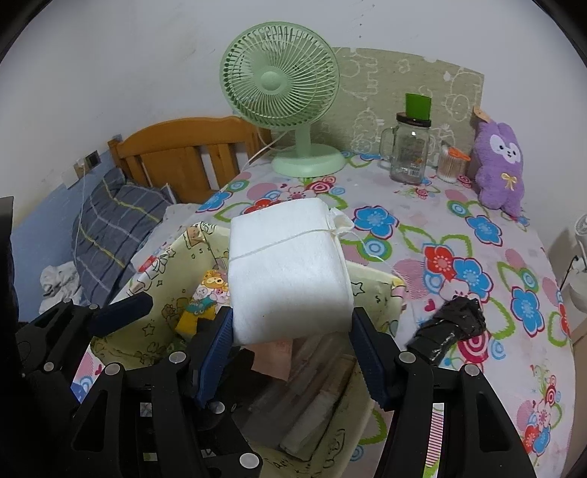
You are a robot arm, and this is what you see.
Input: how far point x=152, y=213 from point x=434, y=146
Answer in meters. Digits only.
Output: 0.959
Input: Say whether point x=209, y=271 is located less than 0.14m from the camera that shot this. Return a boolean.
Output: false
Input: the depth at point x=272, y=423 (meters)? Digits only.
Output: 0.145
